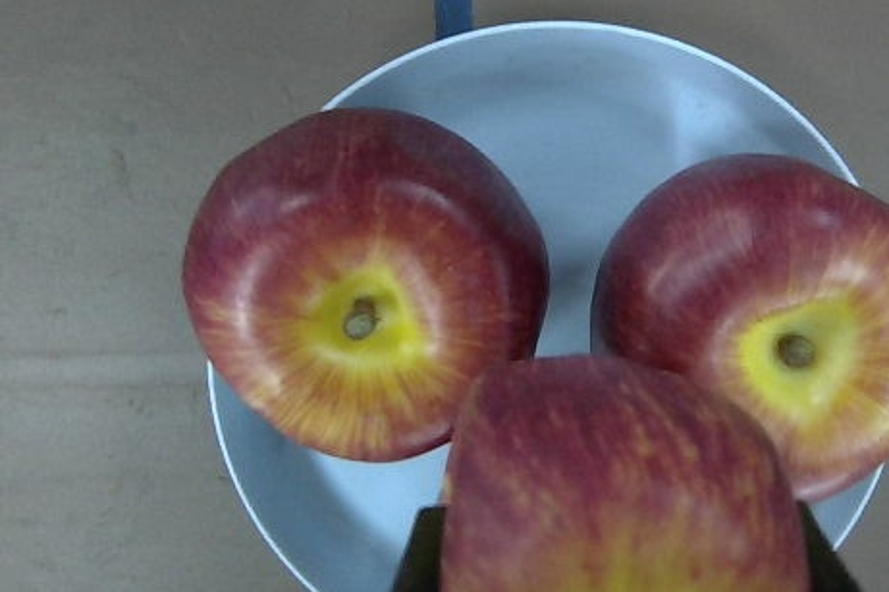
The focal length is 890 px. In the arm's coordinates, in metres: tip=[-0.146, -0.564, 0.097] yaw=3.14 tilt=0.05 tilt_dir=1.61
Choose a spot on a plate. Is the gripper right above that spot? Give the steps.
Plate: pixel (589, 112)
Where the gripper would land: (587, 388)
Offset right in the image ≈ 0.001 m
Offset up in the image ≈ 0.078 m
Image right, in the arm's axes = (cos(yaw), sin(yaw)) = (cos(3.14), sin(3.14)) = (-1.000, 0.002)
Image up, in the arm's axes = (-sin(yaw), cos(yaw)) = (-0.002, -1.000)
Move = offset right · image right + offset up · image up = 0.001 · (-1.000, 0.002) + 0.078 · (-0.002, -1.000) = (-0.001, -0.078) m
New position = tip + move = (-0.146, -0.564) + (-0.001, -0.078) = (-0.147, -0.642) m
Length of the move = √((-0.001)² + (-0.078)²) = 0.078 m
Lined up (within 0.02 m)? 0.078 ≥ 0.02, so no
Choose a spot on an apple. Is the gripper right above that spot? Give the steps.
Apple: pixel (367, 259)
Where the gripper would land: (587, 388)
Offset right in the image ≈ -0.046 m
Offset up in the image ≈ 0.051 m
Image right, in the arm's axes = (cos(yaw), sin(yaw)) = (cos(3.14), sin(3.14)) = (-1.000, 0.002)
Image up, in the arm's axes = (-sin(yaw), cos(yaw)) = (-0.002, -1.000)
Move = offset right · image right + offset up · image up = -0.046 · (-1.000, 0.002) + 0.051 · (-0.002, -1.000) = (0.046, -0.051) m
New position = tip + move = (-0.146, -0.564) + (0.046, -0.051) = (-0.100, -0.615) m
Length of the move = √(0.046² + (-0.051)²) = 0.069 m
Lined up (within 0.02 m)? 0.069 ≥ 0.02, so no
